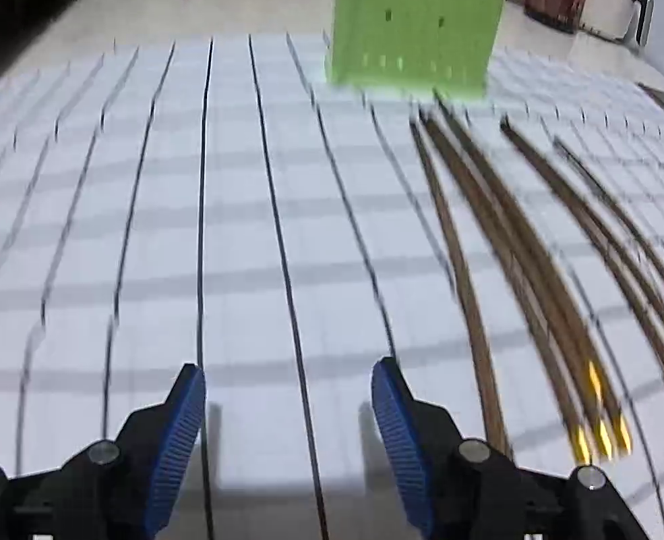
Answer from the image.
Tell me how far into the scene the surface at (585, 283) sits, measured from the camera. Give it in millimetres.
211 millimetres

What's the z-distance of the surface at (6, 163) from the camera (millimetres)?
231 millimetres

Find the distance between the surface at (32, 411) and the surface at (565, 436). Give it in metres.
0.234 metres

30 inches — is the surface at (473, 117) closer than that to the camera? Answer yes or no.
yes

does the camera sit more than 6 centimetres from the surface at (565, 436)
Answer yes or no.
yes

